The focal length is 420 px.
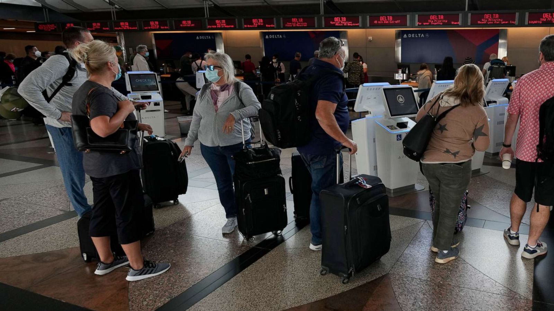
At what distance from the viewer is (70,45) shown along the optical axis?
3346 millimetres

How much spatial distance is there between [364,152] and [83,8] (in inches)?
578

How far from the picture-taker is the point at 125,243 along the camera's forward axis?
2828 millimetres

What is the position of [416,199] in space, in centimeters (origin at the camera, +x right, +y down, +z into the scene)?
(143, 45, 433)

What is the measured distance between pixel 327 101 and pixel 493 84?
4111 mm

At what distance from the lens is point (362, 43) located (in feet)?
45.2

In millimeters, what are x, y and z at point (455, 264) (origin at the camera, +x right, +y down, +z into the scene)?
(1259, 769, 2982)

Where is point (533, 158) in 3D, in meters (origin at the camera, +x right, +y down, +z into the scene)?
(1.75, 0.02, 2.89)

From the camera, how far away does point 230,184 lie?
12.0 ft

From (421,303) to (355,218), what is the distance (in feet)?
2.06

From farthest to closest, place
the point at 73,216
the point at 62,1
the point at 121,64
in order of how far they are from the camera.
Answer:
the point at 62,1, the point at 121,64, the point at 73,216

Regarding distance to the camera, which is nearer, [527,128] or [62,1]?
[527,128]

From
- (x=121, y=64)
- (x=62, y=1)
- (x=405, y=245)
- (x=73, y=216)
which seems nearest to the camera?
(x=405, y=245)

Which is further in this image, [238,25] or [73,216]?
[238,25]

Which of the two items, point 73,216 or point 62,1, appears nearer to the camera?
point 73,216

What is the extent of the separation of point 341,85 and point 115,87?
1096 cm

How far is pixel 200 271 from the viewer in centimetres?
305

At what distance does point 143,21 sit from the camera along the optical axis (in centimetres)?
1391

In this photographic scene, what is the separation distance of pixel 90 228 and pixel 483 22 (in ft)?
32.8

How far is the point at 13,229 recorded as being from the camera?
3.97 meters

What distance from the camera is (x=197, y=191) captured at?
16.0 ft

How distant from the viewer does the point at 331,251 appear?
2814 mm

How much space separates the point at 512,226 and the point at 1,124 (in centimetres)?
1202
